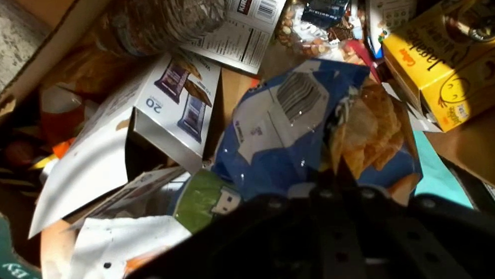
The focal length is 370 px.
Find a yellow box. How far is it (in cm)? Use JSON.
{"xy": [457, 53], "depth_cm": 40.0}
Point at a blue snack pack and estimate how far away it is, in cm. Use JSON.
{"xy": [268, 151], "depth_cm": 17.1}
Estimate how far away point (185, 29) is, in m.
0.384
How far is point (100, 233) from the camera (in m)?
0.351
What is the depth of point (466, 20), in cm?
41.1
